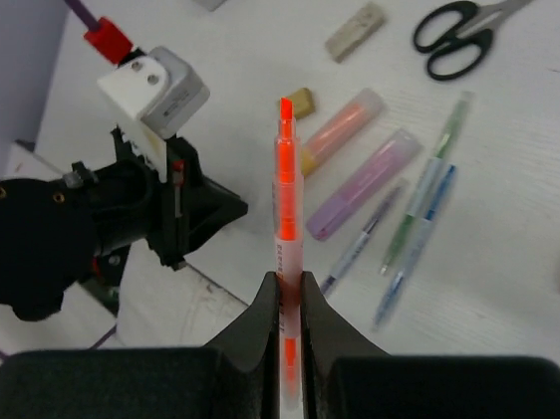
Okay, the point at column 57, row 107 versus the point at column 346, row 58: which one's closer to the camera?
(1) the point at column 57, row 107 (2) the point at column 346, row 58
-> 2
In this picture, how far from the camera is the point at column 130, row 239?
(1) 27.9 cm (2) 15.9 cm
-> 1
What's the distance to the point at column 326, row 218 from the camera position?
(1) 17.5 cm (2) 33.4 cm (3) 9.1 cm (4) 64.0 cm
-> 2
Can you tell how far the point at column 215, row 64 is from the camera?
(1) 80.3 cm (2) 144.8 cm (3) 24.7 cm (4) 44.6 cm
-> 4
Check: the point at column 82, row 25 nearer than 100 cm to camera?
(1) Yes (2) No
-> 1
Is the gap between the camera and the point at column 389, row 171 smaller than 18 cm?
(1) No (2) Yes
-> 1
